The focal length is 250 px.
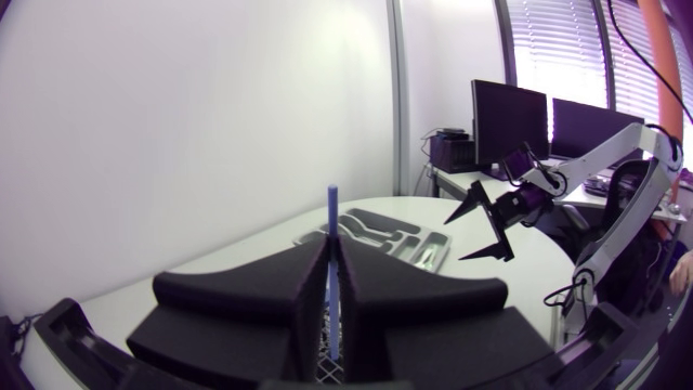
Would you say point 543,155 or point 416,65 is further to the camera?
point 416,65

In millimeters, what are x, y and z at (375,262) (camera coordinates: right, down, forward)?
(11, 24, 66)

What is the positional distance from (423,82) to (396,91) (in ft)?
2.820

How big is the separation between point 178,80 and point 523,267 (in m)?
1.059

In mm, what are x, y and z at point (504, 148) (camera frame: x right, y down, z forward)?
(939, -156, 1139)

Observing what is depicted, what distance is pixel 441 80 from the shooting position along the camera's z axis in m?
1.908

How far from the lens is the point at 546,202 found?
31.5 cm

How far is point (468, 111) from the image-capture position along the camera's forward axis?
6.201 ft

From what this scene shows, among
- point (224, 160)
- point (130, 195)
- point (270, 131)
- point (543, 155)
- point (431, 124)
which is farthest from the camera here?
point (431, 124)

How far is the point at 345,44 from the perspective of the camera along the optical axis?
3.342ft

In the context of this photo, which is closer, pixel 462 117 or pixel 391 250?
pixel 391 250

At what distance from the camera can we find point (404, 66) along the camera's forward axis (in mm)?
939

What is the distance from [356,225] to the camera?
76.0 centimetres

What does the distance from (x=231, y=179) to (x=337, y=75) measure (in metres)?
0.629

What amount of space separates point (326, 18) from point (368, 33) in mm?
316

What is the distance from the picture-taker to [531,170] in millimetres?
322

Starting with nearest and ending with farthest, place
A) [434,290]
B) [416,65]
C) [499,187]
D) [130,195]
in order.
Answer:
[434,290] < [130,195] < [499,187] < [416,65]

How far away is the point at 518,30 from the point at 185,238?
2.787m

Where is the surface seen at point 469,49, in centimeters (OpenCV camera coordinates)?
(117.1, -112.3, 172.0)

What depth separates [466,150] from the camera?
52.05 inches

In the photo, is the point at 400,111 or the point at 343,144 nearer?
the point at 400,111

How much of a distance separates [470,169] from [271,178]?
1.180 meters

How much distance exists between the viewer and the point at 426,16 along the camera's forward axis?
1.642m
